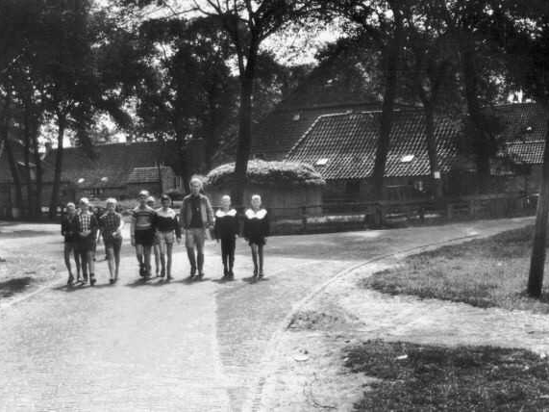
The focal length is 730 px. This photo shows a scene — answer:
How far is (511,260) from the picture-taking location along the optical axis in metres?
15.7

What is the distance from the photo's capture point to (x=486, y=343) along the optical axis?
8.46 m

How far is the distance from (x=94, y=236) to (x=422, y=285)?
7065mm

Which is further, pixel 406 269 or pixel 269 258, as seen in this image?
pixel 269 258

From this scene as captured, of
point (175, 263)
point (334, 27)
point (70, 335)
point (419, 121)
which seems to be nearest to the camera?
point (70, 335)

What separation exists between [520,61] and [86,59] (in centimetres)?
2162

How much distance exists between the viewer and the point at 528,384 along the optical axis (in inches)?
261

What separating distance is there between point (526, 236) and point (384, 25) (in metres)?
13.3

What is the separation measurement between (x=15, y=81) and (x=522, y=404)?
36.2 metres

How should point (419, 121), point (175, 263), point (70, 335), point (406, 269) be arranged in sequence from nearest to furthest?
point (70, 335)
point (406, 269)
point (175, 263)
point (419, 121)

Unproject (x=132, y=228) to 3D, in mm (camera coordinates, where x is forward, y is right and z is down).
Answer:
(15722, -3039, 483)

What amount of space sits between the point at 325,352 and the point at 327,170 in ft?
107

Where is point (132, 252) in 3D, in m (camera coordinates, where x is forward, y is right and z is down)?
(22.03, -4.26, 1.40)

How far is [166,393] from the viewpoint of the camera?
7179mm

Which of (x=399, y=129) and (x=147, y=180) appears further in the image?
(x=147, y=180)

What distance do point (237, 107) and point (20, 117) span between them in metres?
17.9

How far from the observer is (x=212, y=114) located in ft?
204

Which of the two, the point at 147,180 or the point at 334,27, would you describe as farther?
the point at 147,180

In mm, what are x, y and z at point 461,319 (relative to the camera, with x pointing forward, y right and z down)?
(10068, 2586, 1567)

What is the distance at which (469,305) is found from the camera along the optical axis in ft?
36.2

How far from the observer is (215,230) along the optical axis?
15.3 meters

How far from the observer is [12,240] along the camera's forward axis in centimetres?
2997

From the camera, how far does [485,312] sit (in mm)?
10477
